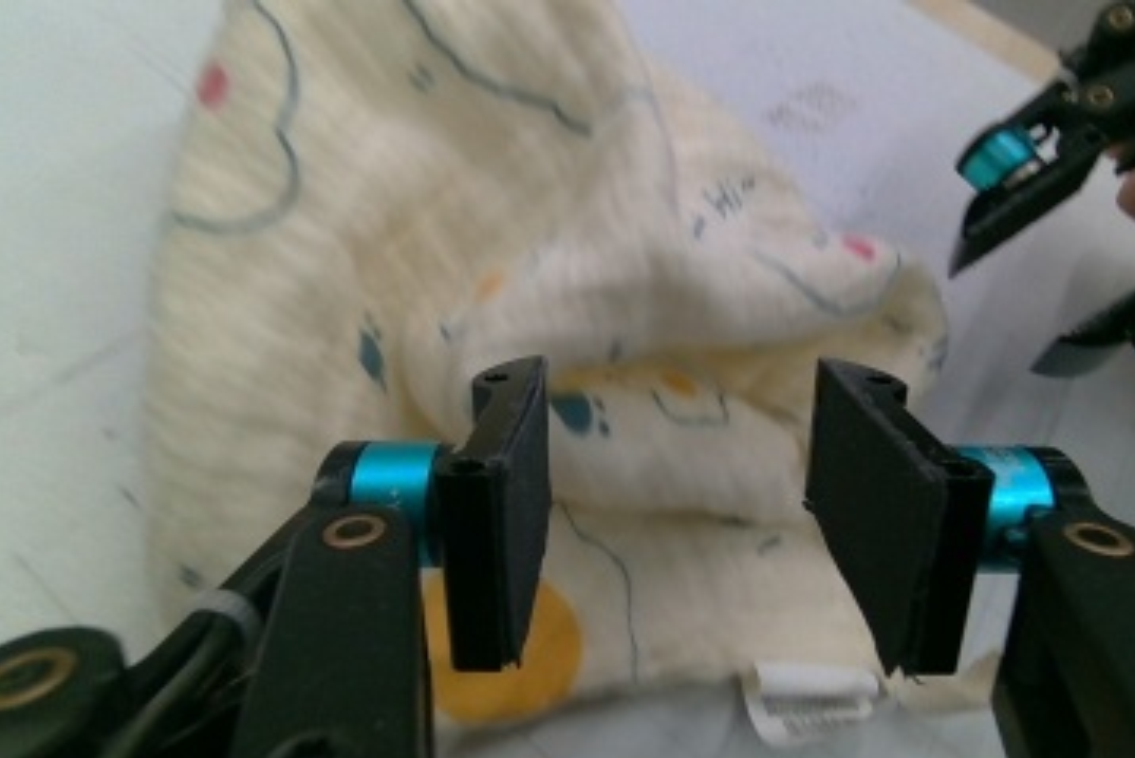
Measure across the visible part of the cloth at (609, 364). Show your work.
Actual span ≈ 17.4 cm
Edges: (147, 364), (940, 364)
Span in the image = 940 − 147 = 793 px
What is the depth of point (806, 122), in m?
0.285
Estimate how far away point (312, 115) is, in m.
0.138
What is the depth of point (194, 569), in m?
0.112
